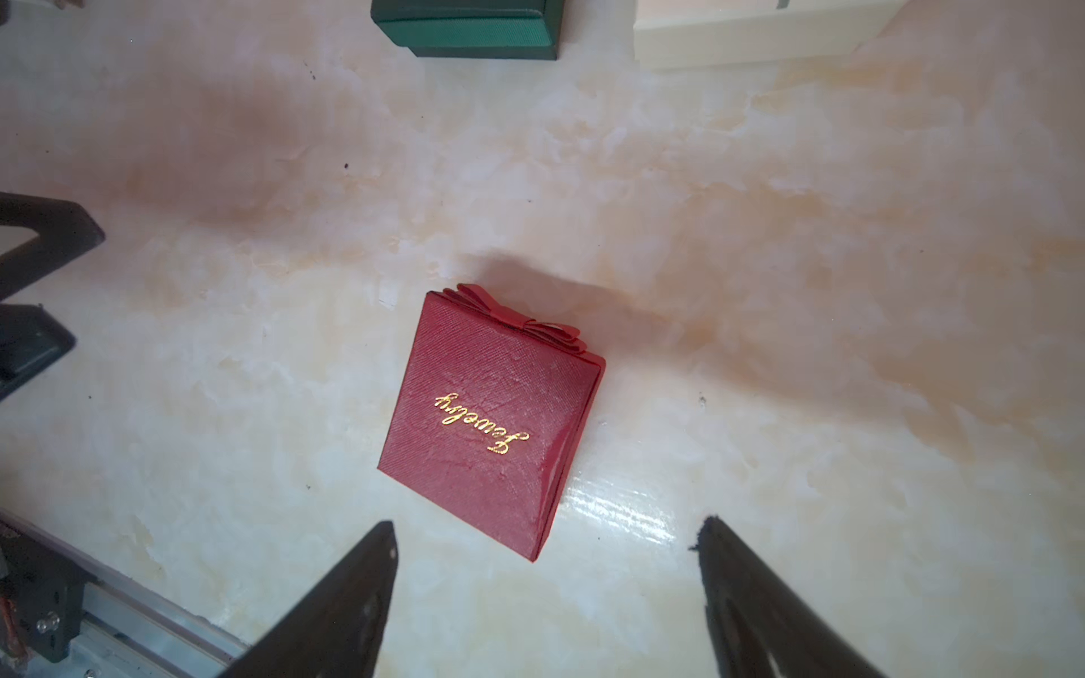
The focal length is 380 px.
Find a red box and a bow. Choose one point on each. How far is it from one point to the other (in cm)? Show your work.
Red box: at (503, 377), depth: about 15.5 cm
Bow: at (469, 295), depth: about 16.7 cm
Offset across the image: about 3.6 cm
Depth offset = 16.7 - 15.5 = 1.2 cm
Total distance = sqrt(offset across the image^2 + depth offset^2) = sqrt(3.6^2 + 1.2^2) = 3.8 cm
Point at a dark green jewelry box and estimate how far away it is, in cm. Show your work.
Position in the image: (476, 29)
Edge pixels: (382, 30), (559, 30)
Size in the image = 559 - 382 = 177 px
True size: about 8.4 cm
Depth = focal length * true size / size in the image = 380 * 8.4 / 177 = 18.0 cm
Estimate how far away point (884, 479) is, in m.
0.158
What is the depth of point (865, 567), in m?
0.161
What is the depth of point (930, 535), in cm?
15.5
